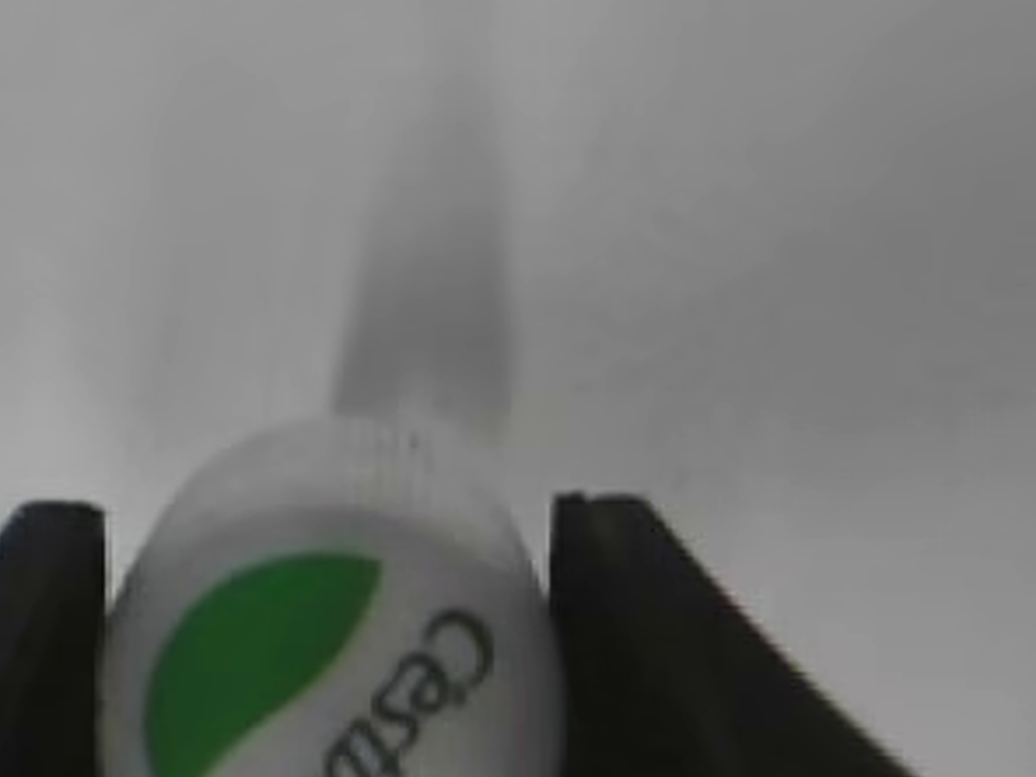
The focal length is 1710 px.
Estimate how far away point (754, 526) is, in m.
0.13
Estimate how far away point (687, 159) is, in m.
0.13
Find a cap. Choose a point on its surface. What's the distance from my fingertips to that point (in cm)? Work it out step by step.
Where the fingertips would meet: at (335, 632), depth ≈ 12.1 cm
Cap: at (327, 722), depth ≈ 10.8 cm
Forward = object depth - fingertip depth = 10.8 - 12.1 = -1.3 cm
Right of the fingertips ≈ 0.0 cm
Down from the fingertips ≈ 0.3 cm
Total distance = sqrt(forward^2 + right^2 + down^2) = sqrt((-1.3)^2 + 0.0^2 + 0.3^2) = 1.3 cm
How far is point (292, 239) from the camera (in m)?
0.13
